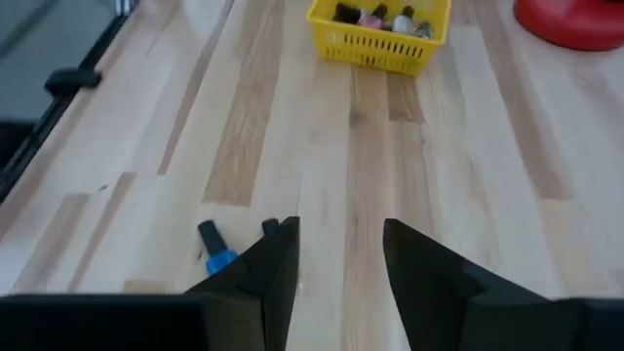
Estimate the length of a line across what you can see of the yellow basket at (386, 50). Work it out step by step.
Actual size ≈ 14.6 cm
Opposite edges: (314, 38), (446, 38)
Size in pixels = 446 - 314 = 132 px
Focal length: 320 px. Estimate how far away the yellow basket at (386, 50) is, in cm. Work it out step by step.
Distance from the camera = focal length · actual size / size in pixels = 320 · 14.6 / 132 = 35.4 cm
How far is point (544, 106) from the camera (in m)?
0.360
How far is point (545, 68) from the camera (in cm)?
39.4
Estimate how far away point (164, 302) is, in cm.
3.5
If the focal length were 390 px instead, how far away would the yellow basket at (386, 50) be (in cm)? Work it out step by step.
Distance from the camera = focal length · actual size / size in pixels = 390 · 14.6 / 132 = 43.1 cm
